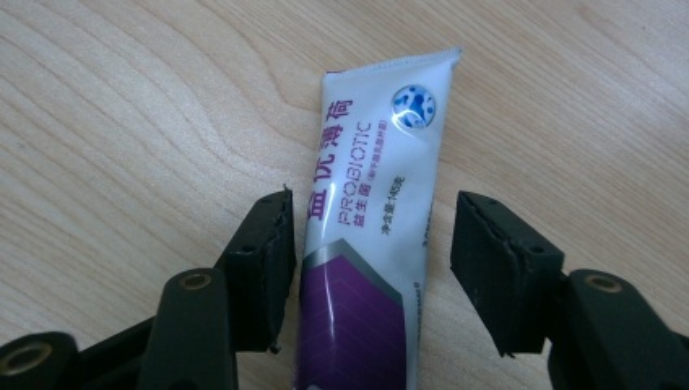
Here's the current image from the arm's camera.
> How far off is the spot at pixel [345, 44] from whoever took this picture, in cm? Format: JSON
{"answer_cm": 12.9}
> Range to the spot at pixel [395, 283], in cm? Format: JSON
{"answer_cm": 9.5}
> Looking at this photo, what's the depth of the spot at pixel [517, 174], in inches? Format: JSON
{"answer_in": 5.0}
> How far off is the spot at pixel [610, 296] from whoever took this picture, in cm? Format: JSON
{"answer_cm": 6.1}
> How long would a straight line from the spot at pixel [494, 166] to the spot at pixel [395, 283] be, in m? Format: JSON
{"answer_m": 0.061}
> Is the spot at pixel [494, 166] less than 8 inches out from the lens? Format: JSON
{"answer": true}
